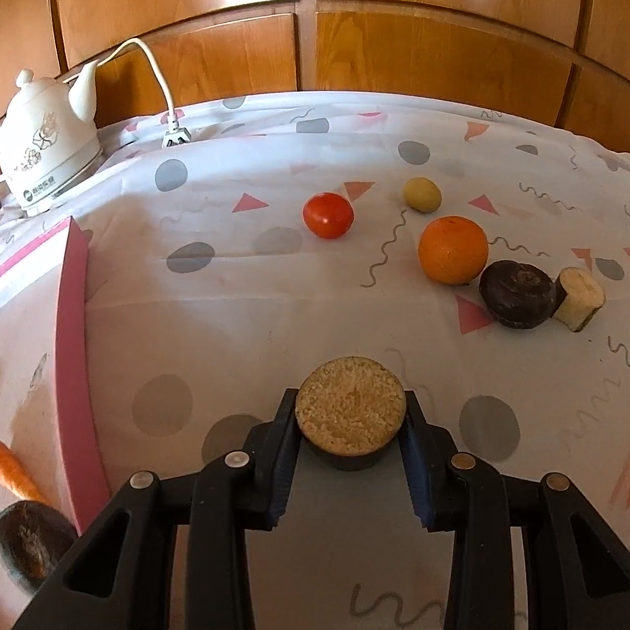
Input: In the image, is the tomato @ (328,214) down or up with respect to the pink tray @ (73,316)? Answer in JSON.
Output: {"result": "up"}
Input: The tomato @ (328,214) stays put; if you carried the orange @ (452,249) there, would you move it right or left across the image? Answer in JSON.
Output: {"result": "left"}
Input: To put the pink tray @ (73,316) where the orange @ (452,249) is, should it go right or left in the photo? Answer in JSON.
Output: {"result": "right"}
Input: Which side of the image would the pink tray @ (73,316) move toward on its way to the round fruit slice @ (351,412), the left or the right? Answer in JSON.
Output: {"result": "right"}
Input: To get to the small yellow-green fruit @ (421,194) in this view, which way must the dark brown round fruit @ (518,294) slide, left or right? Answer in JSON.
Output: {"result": "left"}
